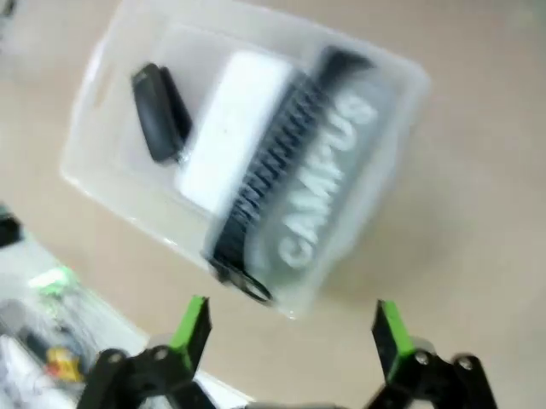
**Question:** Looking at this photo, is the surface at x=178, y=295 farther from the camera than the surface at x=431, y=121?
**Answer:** Yes.

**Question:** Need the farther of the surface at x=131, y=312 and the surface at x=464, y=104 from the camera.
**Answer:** The surface at x=131, y=312.

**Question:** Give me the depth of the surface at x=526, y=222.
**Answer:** 23.0 centimetres.

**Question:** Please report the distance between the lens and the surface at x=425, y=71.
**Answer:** 24.1 centimetres.

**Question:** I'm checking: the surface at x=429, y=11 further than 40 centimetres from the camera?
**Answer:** No.

